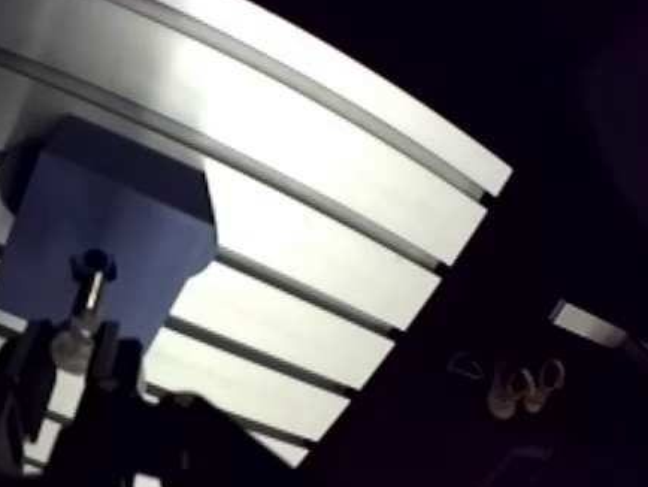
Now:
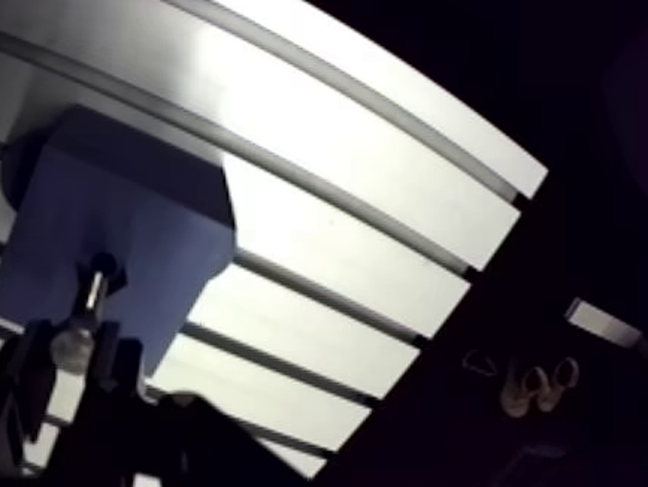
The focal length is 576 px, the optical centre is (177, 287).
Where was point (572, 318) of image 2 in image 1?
[557, 321]
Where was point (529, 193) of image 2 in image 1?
[494, 191]
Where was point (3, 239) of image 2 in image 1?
[2, 242]
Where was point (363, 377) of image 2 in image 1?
[341, 368]
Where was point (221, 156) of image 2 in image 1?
[202, 160]
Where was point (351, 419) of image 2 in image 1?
[331, 409]
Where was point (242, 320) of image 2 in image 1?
[224, 315]
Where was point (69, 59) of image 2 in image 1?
[61, 72]
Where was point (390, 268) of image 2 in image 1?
[363, 264]
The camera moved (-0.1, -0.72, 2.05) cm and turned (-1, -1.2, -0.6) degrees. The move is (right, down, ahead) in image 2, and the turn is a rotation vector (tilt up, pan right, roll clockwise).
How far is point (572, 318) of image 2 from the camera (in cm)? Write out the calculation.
Same point in image 1: (557, 321)
Lens distortion: too large to triangulate
Depth ≈ 142.1 cm
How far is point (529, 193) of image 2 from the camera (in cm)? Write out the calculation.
Same point in image 1: (494, 191)
Lens distortion: too large to triangulate
Depth ≈ 26.2 cm
